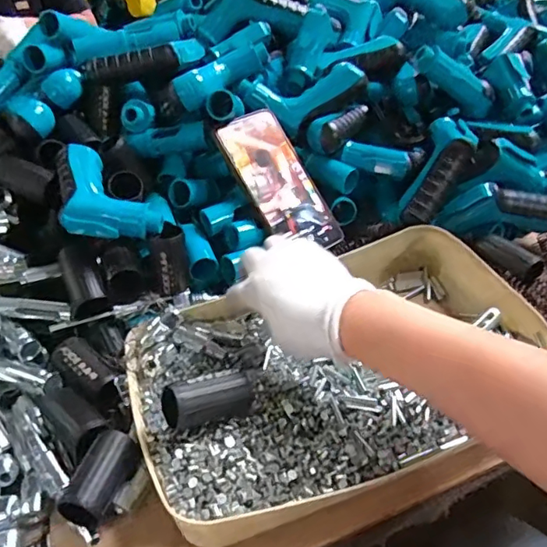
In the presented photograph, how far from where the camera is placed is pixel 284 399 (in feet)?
1.392

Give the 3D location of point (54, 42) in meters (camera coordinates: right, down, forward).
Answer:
(-0.247, -0.260, 0.600)

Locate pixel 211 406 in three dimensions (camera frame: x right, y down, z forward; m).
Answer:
(-0.046, 0.098, 0.393)

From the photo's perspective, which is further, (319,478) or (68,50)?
(68,50)

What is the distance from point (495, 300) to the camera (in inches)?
19.02

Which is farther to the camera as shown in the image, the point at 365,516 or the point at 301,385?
the point at 301,385

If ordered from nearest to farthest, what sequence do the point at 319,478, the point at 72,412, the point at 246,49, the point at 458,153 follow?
the point at 319,478, the point at 72,412, the point at 458,153, the point at 246,49

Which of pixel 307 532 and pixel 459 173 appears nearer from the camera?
pixel 307 532

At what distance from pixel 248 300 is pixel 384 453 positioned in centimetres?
15.3

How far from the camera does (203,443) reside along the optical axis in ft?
1.286

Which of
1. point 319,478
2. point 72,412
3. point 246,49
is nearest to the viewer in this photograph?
point 319,478

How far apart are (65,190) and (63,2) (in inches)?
42.11

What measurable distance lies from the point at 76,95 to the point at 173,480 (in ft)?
1.402

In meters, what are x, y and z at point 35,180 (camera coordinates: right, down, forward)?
(-0.242, -0.095, 0.542)

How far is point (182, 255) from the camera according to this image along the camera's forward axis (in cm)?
50.6

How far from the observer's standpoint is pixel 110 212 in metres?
0.482

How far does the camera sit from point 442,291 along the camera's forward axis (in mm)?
539

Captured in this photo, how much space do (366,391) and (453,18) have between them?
0.506m

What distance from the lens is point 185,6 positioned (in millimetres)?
681

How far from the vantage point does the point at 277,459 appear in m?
0.384

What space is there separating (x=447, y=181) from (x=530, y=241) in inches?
5.55

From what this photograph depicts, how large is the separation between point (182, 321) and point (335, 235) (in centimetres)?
18.5

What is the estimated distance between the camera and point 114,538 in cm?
39.2
